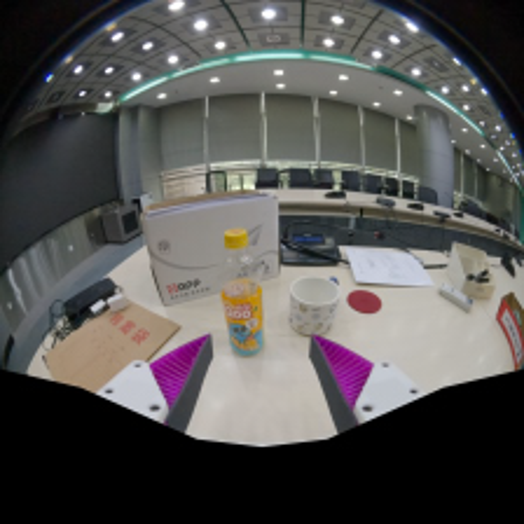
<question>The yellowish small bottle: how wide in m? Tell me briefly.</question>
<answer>About 0.052 meters across.</answer>
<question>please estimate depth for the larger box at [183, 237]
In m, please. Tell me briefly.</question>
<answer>It's about 0.401 meters away.</answer>
